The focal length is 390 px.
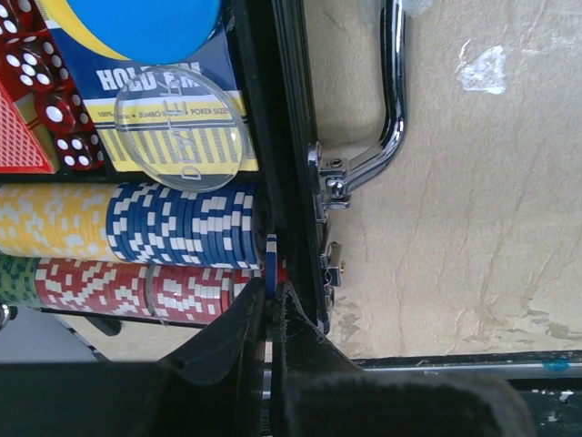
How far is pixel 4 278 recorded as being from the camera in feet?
0.709

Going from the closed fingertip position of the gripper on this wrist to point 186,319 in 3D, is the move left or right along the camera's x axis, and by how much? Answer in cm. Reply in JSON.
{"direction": "left", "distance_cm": 4.5}

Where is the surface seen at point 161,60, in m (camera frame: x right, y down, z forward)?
(-0.040, -0.048, 0.120)

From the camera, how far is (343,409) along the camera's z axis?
1.22 inches

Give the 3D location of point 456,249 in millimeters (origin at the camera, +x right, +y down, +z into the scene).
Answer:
(83, 16, 194)

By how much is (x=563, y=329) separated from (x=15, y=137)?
0.959ft

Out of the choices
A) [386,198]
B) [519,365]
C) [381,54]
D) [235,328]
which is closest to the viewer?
[235,328]

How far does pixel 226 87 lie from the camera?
0.133 meters

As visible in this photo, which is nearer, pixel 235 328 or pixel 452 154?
pixel 235 328

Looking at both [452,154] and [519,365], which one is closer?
[452,154]

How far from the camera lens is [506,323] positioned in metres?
0.222

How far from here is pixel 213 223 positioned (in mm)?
156

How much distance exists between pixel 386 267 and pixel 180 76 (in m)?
0.141

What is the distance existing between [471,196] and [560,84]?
0.179 feet

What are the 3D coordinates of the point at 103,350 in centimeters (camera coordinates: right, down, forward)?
(-17.0, 12.0, 35.1)

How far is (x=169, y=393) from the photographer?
0.127 feet

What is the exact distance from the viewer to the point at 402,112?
0.482ft

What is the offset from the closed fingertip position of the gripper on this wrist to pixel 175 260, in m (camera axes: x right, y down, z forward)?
(-0.043, -0.007, 0.022)

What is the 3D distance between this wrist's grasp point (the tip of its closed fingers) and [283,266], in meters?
0.015

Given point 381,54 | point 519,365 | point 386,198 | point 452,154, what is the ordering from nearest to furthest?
point 381,54 → point 452,154 → point 386,198 → point 519,365

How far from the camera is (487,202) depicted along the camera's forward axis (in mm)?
174

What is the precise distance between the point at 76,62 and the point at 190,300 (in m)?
0.111

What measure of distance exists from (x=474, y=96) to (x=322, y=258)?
0.284ft

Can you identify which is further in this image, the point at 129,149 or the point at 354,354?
the point at 354,354

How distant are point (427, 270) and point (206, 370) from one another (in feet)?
0.542

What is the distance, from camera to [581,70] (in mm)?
133

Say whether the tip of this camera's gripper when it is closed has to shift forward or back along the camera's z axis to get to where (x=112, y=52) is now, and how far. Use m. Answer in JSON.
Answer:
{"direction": "back", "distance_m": 0.024}
